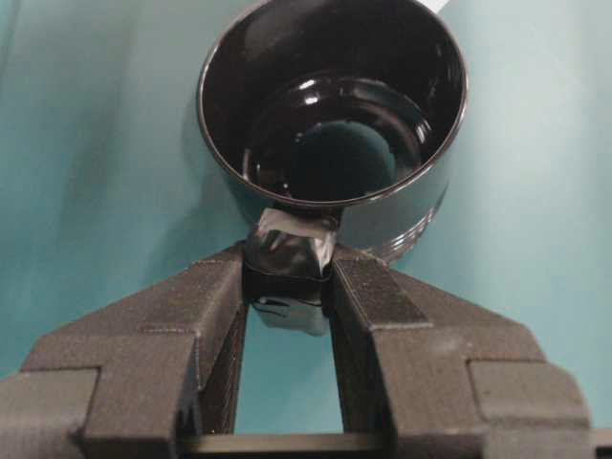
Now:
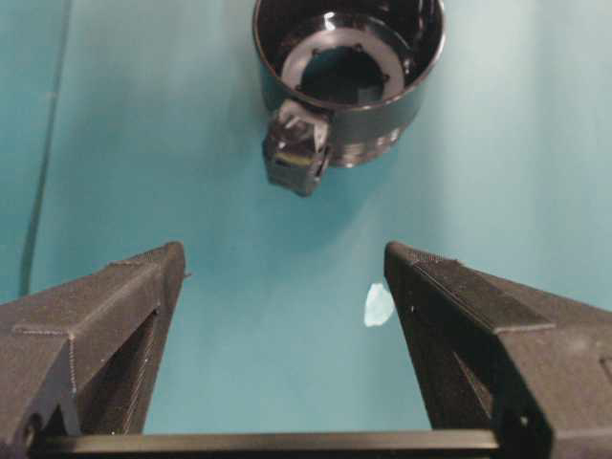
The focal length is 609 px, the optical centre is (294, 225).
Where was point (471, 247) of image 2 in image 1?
hidden
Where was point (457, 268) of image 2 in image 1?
on the gripper
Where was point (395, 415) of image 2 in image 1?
out of view
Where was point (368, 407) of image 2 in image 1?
out of view
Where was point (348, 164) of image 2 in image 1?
hidden
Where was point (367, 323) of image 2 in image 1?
out of view
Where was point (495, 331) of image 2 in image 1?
on the gripper
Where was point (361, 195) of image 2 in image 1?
hidden
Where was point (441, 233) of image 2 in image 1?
hidden
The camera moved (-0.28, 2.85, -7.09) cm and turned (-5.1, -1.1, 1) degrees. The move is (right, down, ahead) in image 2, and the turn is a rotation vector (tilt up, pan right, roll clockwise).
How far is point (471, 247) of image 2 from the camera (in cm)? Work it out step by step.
Same point in image 1: hidden, so can't triangulate
Estimated depth ≈ 26.5 cm
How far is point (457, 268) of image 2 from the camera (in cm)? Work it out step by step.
Same point in image 1: it moves with the camera, so can't triangulate
Estimated depth ≈ 13.4 cm
